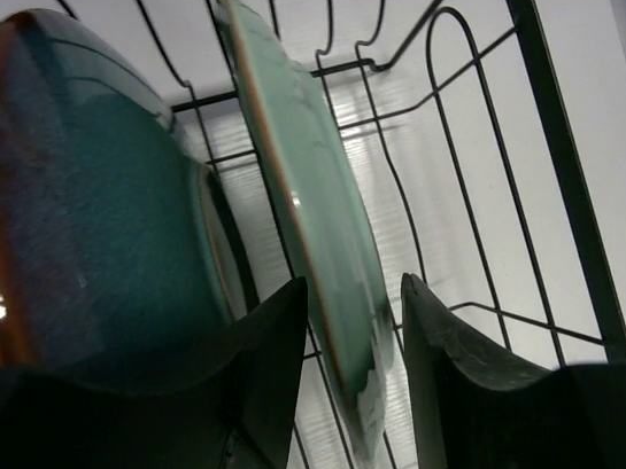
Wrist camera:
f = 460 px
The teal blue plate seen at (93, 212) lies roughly 3.0 inches from the fingertips.
